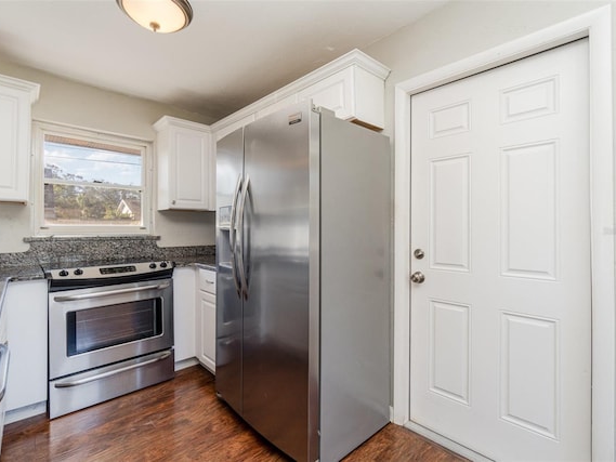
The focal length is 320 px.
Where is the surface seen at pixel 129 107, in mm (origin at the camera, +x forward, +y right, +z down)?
(2932, -1695, -1169)

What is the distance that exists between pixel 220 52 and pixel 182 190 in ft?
4.20

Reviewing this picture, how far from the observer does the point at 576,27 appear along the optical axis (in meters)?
1.39

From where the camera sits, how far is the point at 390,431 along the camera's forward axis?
1.93 metres

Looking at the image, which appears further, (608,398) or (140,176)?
(140,176)

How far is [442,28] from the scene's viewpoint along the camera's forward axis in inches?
72.0

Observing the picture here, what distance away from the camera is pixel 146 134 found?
3.03m

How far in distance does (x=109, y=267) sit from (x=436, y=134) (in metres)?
2.37

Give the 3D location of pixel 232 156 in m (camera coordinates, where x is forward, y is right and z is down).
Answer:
(1.98, -0.48, -0.47)

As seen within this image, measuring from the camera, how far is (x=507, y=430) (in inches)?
64.4

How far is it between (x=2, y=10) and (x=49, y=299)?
174 cm

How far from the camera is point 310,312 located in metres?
1.52

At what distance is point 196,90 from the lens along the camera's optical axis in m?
2.86

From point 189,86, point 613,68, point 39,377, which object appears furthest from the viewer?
point 189,86

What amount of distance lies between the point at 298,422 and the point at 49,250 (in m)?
2.39

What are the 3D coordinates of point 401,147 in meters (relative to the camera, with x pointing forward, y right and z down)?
(1.97, 0.57, -0.51)

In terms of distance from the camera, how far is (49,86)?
250 centimetres

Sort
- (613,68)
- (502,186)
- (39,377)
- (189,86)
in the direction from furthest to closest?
1. (189,86)
2. (39,377)
3. (502,186)
4. (613,68)

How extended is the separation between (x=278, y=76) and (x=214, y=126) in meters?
0.85

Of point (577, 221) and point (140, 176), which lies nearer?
point (577, 221)

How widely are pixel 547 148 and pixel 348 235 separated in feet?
3.29

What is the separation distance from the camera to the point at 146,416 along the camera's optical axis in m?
2.01

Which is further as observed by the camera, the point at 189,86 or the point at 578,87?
the point at 189,86
